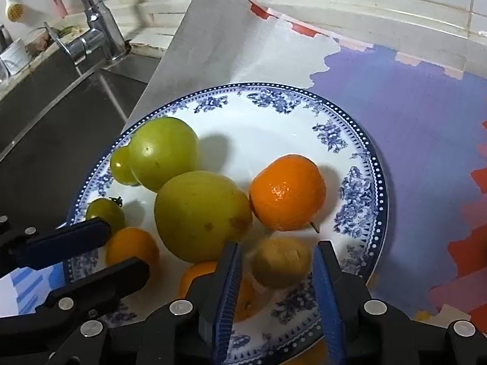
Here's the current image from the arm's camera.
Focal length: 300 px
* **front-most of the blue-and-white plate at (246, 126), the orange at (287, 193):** the orange
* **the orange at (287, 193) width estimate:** 4 cm
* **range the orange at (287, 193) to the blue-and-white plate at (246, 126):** 10 cm
